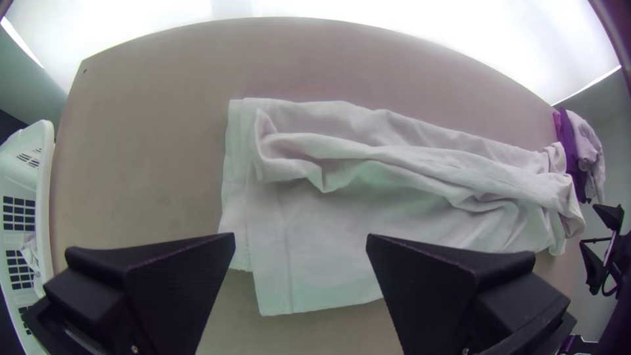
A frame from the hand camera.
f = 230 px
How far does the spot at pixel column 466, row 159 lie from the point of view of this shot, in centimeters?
16.2
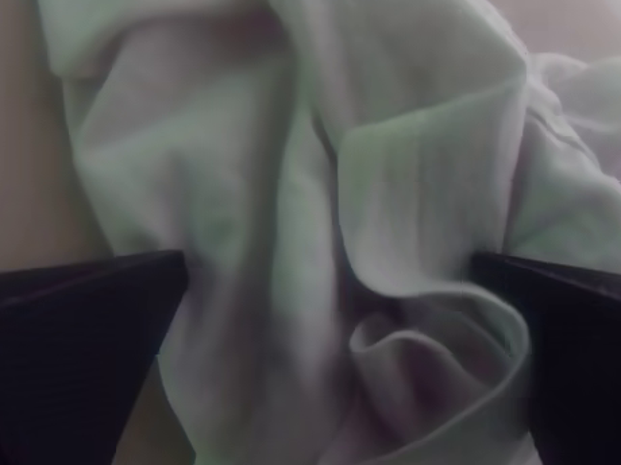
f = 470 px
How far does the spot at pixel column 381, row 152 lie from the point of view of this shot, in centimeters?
9.1
